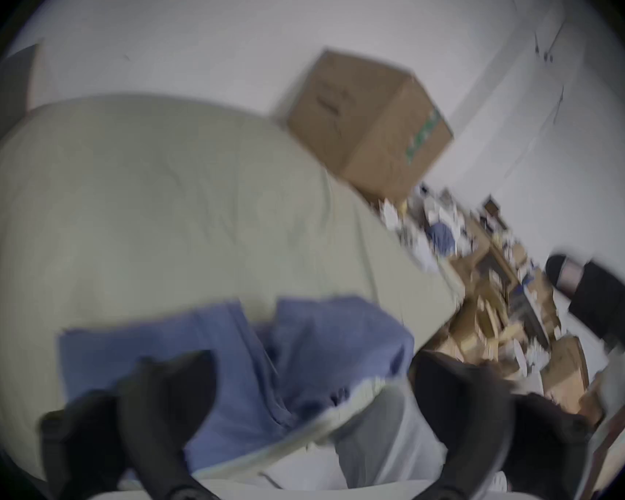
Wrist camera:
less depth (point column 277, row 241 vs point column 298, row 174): point column 277, row 241
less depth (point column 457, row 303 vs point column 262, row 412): point column 262, row 412
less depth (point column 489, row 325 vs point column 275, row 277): point column 275, row 277
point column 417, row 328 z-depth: 408 millimetres
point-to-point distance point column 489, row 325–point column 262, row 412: 1371 millimetres
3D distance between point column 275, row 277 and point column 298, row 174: 411 millimetres
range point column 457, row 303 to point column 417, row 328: 394 millimetres
